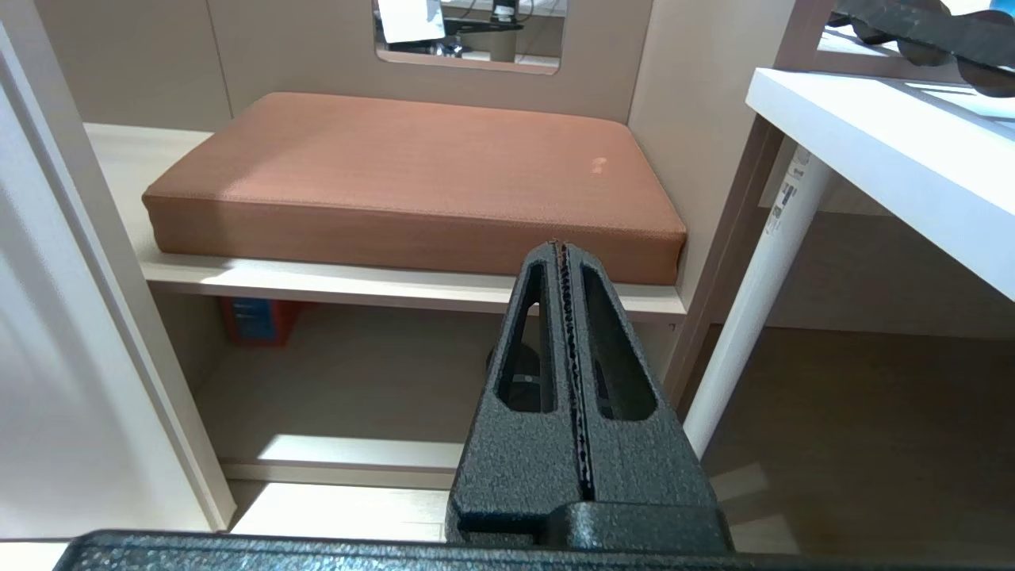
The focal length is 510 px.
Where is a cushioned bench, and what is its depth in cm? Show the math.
Position in the image: (413, 170)
Opposite edges: (169, 168), (671, 202)
Size in pixels = √((671 - 169)² + (202 - 168)²) = 503 px
True size ≈ 65.6 cm
Distance = focal length × true size / size in pixels = 510 × 65.6 / 503 = 66.5 cm
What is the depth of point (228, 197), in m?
0.609
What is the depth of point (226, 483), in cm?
76.2
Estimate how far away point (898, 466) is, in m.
0.981
